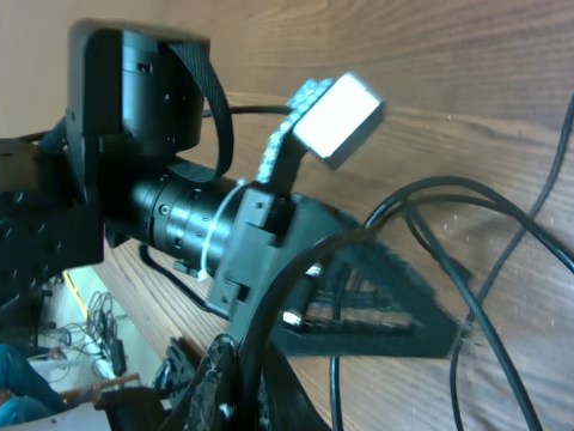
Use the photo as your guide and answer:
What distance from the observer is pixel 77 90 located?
0.551 ft

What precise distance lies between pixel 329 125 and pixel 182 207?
0.085 m

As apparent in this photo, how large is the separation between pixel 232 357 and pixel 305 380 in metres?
0.355

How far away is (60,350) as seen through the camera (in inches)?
116.97

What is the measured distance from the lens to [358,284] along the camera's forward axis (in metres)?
0.159

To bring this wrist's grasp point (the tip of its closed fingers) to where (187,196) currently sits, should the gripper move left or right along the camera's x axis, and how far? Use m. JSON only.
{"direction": "left", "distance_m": 0.044}

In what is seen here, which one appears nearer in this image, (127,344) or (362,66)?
(362,66)

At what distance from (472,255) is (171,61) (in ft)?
0.874

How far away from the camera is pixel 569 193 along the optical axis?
0.929 ft

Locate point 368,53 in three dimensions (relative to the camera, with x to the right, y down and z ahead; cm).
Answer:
(8.6, -17.3, 42.0)

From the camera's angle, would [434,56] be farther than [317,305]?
Yes

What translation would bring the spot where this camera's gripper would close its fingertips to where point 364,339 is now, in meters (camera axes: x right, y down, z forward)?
(0.038, 0.014, 0.061)

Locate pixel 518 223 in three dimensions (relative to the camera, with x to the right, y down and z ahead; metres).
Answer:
(0.171, 0.006, 0.301)

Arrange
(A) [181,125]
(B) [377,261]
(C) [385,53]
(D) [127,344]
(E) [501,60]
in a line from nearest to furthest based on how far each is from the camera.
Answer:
(B) [377,261] → (A) [181,125] → (E) [501,60] → (C) [385,53] → (D) [127,344]

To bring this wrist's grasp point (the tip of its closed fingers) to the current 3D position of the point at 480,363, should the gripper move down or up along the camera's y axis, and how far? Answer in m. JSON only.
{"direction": "down", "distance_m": 0.076}

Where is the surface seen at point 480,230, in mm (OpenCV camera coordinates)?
(151, 12, 318)

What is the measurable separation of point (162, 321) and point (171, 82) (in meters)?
0.511

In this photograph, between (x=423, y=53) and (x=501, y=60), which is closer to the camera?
(x=501, y=60)

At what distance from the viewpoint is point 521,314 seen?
0.951 feet

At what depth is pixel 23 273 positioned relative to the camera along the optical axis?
173 mm

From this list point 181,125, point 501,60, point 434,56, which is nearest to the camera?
point 181,125

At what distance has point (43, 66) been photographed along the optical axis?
68.4cm

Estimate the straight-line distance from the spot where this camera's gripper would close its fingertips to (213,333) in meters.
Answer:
0.446

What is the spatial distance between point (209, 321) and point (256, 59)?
0.375 meters

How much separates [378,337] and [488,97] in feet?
0.856

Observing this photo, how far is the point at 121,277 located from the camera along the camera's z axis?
73.5 cm

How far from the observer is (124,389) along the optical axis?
36.8cm
